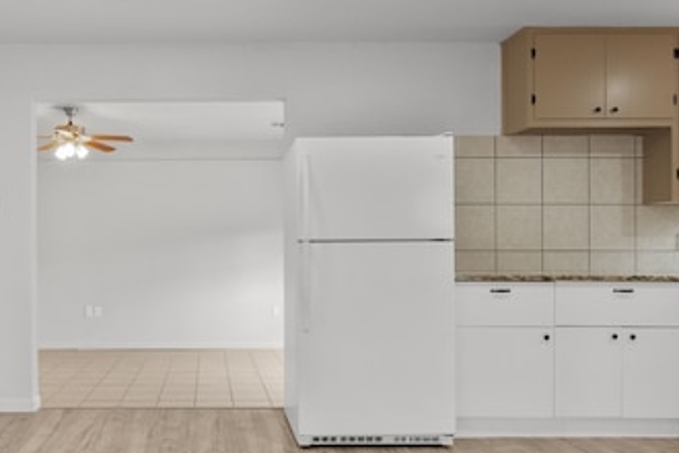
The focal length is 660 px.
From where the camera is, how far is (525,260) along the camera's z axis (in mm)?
4477

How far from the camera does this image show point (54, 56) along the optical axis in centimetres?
410

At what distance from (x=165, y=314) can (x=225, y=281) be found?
2.55 feet

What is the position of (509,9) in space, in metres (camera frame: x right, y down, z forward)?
(0.92, -1.20, 3.90)

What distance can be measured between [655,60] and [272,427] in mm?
3164

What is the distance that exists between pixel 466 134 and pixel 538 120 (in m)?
0.46

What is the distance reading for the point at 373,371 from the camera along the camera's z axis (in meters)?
3.53

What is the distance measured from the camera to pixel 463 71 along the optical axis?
14.8 ft

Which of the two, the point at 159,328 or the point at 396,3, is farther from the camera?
the point at 159,328

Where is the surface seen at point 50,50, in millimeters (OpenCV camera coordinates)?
(-1883, -1147, 4103)

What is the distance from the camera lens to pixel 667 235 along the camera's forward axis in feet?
15.1

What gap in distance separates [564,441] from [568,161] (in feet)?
5.83

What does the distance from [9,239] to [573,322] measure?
3.45 metres

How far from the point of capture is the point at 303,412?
3464mm

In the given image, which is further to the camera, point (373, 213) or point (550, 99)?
point (550, 99)

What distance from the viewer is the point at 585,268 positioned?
14.8ft

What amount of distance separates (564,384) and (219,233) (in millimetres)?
4477

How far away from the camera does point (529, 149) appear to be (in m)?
4.52

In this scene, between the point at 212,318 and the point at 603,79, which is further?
the point at 212,318

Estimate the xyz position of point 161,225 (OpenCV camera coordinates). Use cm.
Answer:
(-204, -1, 732)

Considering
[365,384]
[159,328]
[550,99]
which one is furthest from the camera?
[159,328]

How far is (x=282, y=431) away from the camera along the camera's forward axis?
12.4 feet

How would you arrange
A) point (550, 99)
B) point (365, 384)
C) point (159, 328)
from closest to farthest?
point (365, 384) < point (550, 99) < point (159, 328)
